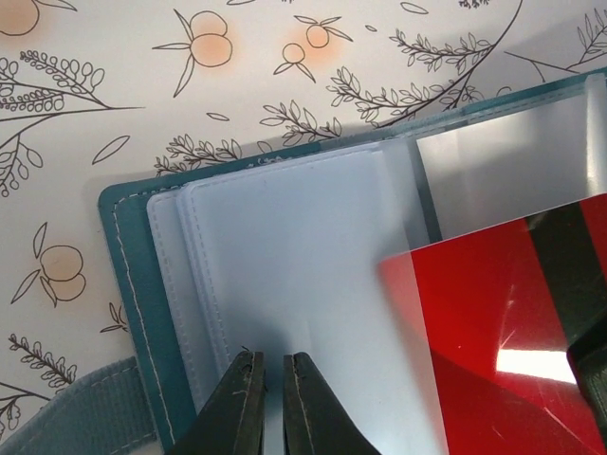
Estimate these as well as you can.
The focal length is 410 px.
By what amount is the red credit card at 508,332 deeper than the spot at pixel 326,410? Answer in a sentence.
With the spot at pixel 326,410 set to zero depth, the red credit card at 508,332 sits at 0.039 meters.
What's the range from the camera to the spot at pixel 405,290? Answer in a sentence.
Looking through the camera, the spot at pixel 405,290 is about 0.107 meters away.
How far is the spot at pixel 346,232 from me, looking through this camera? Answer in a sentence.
The camera sees the spot at pixel 346,232 at a depth of 0.106 meters.
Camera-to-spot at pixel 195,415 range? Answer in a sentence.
Looking through the camera, the spot at pixel 195,415 is about 0.095 meters away.
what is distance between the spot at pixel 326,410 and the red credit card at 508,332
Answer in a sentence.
The straight-line distance between the spot at pixel 326,410 and the red credit card at 508,332 is 0.060 meters.
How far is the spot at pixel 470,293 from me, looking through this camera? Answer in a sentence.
In camera coordinates, the spot at pixel 470,293 has a depth of 0.104 meters.
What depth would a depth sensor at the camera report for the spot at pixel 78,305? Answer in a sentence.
From the viewpoint of this photo, the spot at pixel 78,305 is 0.093 meters away.
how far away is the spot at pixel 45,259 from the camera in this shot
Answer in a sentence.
Judging by eye, the spot at pixel 45,259 is 0.092 meters from the camera.
